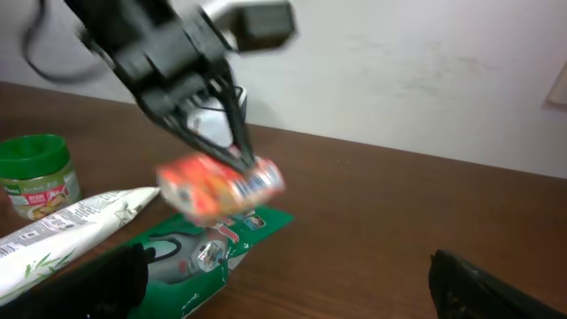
What is the Euclidean distance from the gripper fingertips to the green-lidded jar at column 38, row 177?
Answer: 13.5 inches
How far off are the gripper fingertips from the green packet at column 193, row 253?
Answer: 8.4 inches
